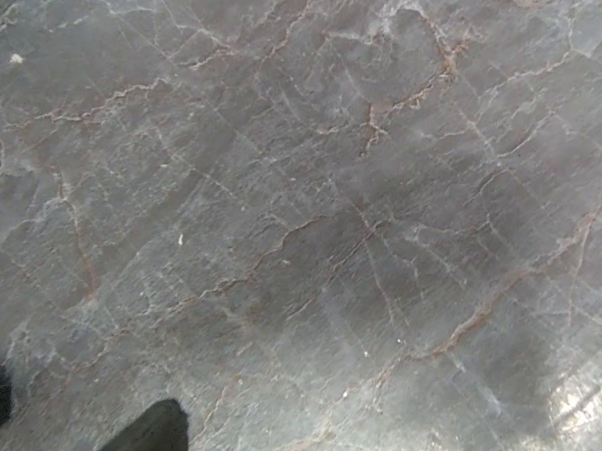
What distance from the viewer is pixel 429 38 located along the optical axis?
0.451 feet

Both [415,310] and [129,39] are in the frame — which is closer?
[415,310]

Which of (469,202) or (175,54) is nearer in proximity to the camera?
(469,202)

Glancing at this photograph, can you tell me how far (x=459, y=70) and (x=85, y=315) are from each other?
5.78 inches

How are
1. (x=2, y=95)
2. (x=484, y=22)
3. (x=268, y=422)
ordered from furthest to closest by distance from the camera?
(x=2, y=95)
(x=268, y=422)
(x=484, y=22)

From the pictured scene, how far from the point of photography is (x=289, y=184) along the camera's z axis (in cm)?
15.3

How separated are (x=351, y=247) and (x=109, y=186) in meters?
0.086

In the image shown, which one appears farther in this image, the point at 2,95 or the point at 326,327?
the point at 2,95

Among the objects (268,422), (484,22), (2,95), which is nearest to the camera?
(484,22)

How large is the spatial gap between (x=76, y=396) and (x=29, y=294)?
3.6 centimetres

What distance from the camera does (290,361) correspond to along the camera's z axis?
15.5 cm

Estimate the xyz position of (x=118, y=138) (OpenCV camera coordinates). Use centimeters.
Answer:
(-6.0, -2.9, 17.0)

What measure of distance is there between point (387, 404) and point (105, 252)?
105 millimetres

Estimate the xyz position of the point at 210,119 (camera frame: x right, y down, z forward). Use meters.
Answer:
(-0.029, -0.034, 0.160)

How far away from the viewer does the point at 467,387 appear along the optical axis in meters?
0.139

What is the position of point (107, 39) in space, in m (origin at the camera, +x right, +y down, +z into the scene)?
(-0.065, -0.062, 0.170)

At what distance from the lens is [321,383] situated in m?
0.152

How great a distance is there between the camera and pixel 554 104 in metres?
0.127

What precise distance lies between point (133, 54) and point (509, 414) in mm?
168

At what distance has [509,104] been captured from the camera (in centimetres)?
13.1

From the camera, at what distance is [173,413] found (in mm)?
104

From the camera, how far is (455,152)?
137mm

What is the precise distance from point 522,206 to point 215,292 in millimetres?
104
